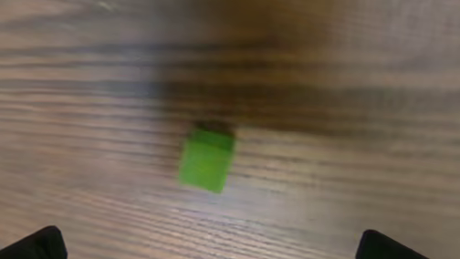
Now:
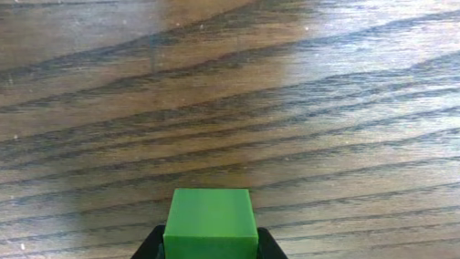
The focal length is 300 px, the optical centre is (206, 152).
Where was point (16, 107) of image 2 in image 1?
[123, 64]
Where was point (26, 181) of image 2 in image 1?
[114, 107]
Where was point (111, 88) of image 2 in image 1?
[176, 65]
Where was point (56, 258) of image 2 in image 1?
[116, 159]
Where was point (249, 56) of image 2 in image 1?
[253, 64]
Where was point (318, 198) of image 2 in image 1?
[278, 156]
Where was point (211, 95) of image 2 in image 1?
[228, 80]
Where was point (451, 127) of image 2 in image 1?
[362, 129]
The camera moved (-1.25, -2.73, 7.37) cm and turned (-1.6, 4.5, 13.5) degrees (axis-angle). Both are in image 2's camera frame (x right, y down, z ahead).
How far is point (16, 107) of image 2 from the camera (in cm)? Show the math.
In image 1: (123, 64)
Lens distortion: small
With the camera's turn undone = (123, 64) rotated by (1.6, -4.5, -13.5) degrees = (76, 78)
Parallax in x = 76 − 16 = 60 px
Pixels from centre = 76 − 206 = -130 px
Depth = (focal length × move right − pixels from centre × move ahead) / parallax = (300 × (-1.25) − (-130) × 7.37) / 60 = (-375 − (-958.1)) / 60 = 583.1 / 60 = 9.7 cm
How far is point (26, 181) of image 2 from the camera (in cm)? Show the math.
In image 1: (114, 107)
Lens distortion: small
With the camera's turn undone = (114, 107) rotated by (1.6, -4.5, -13.5) degrees = (78, 123)
Parallax in y = 123 − 181 = -58 px
Pixels from centre = 123 − 152 = -29 px
Depth = (focal length × move down − pixels from centre × move ahead) / parallax = (300 × (-2.73) − (-29) × 7.37) / (-58) = (-819 − (-213.73)) / (-58) = -605.27 / (-58) = 10.4 cm
